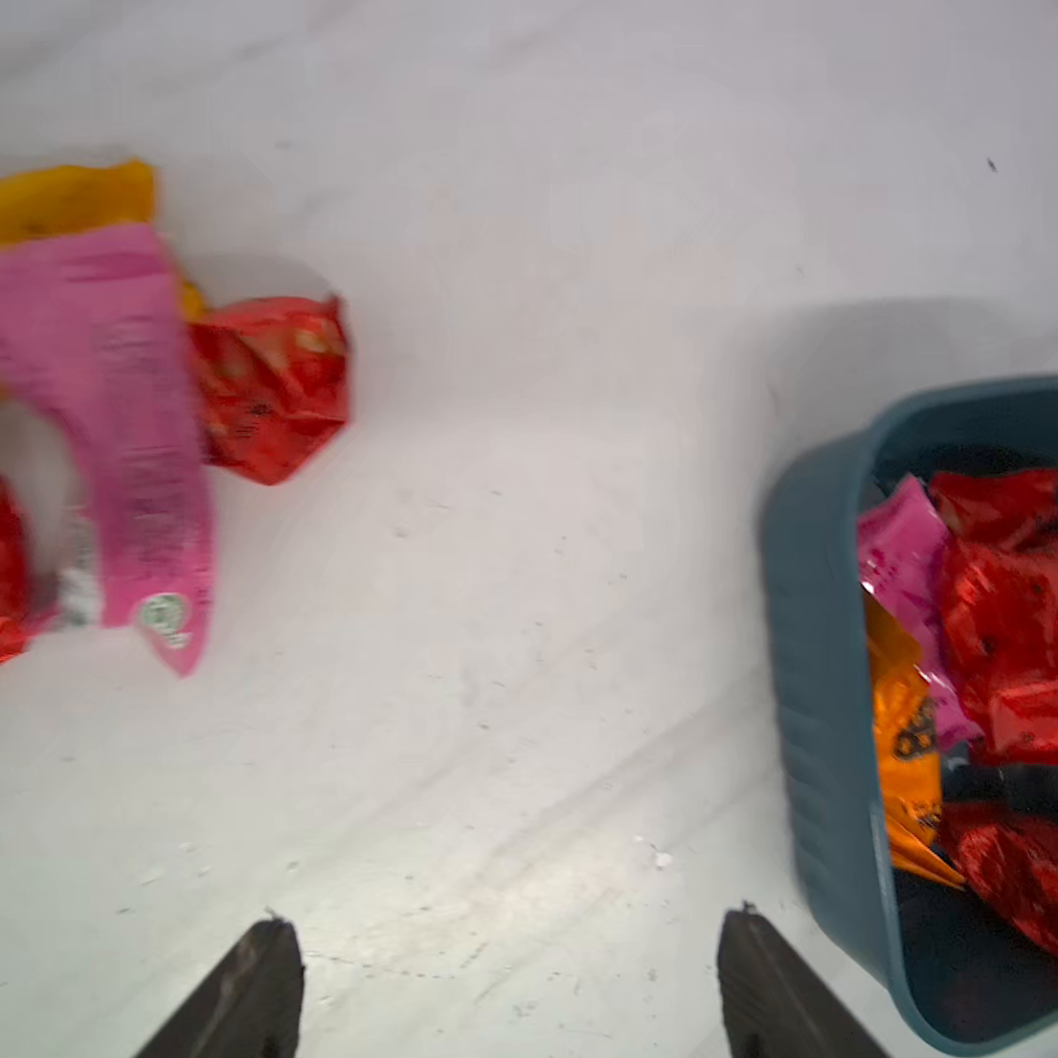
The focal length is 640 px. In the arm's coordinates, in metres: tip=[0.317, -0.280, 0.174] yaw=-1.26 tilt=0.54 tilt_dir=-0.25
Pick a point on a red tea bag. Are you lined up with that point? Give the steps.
Red tea bag: at (1043, 879)
Where the gripper would land: (354, 711)
Error right in the picture ≈ 0.265 m
Error up in the picture ≈ -0.069 m
Picture right, in the arm's axes = (cos(yaw), sin(yaw)) = (cos(-1.26), sin(-1.26)) = (0.306, -0.952)
Picture up, in the arm's axes = (-sin(yaw), cos(yaw)) = (0.952, 0.306)
Move = error right × picture right + error up × picture up = 0.265 × (0.306, -0.952) + (-0.069) × (0.952, 0.306) = (0.015, -0.273) m
Target = tip + move = (0.317, -0.280) + (0.015, -0.273) = (0.332, -0.553) m
Length of the move = √(0.015² + (-0.273)²) = 0.273 m
Lined up (within 0.02 m)? 0.273 ≥ 0.02, so no
